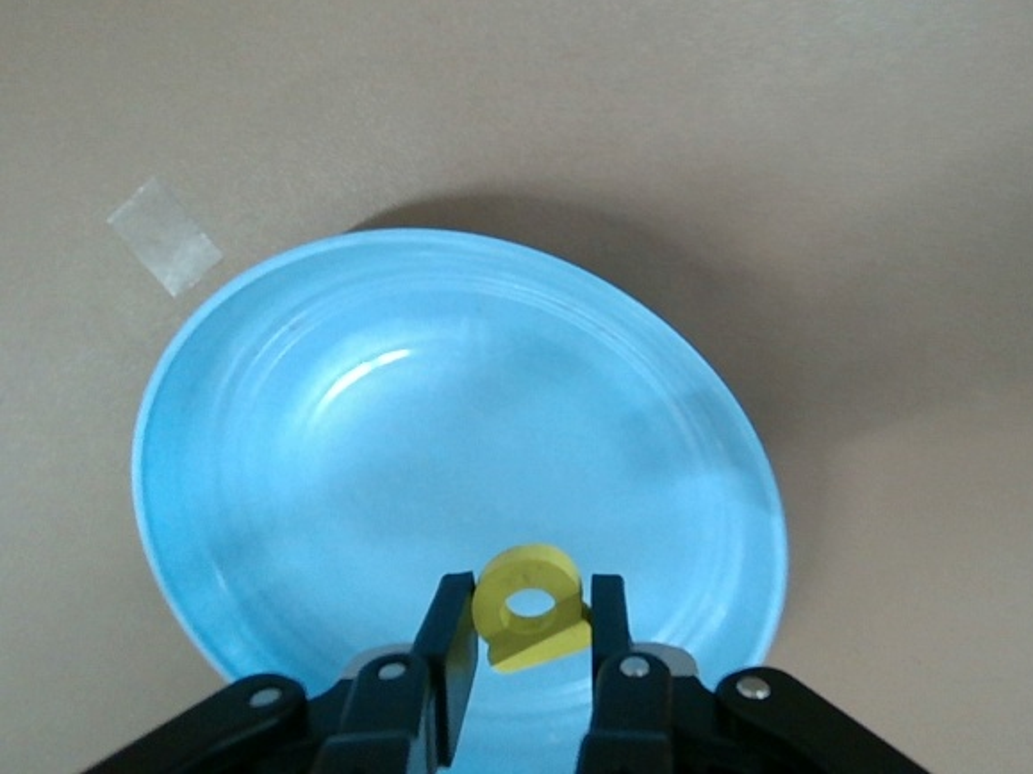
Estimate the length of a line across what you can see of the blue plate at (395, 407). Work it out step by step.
Actual span ≈ 18.1 cm
Edges: (135, 468), (761, 448)
Span in the image = √((761 − 135)² + (468 − 448)²) = 626 px
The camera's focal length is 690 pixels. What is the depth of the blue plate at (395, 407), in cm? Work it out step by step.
Depth = focal length × actual span ÷ span in the image = 690 × 18.1 ÷ 626 = 20.0 cm
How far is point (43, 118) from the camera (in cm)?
19.8
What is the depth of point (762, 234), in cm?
18.7
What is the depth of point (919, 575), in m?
0.22
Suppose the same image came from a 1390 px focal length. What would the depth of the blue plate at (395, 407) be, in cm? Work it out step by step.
Depth = focal length × actual span ÷ span in the image = 1390 × 18.1 ÷ 626 = 40.2 cm
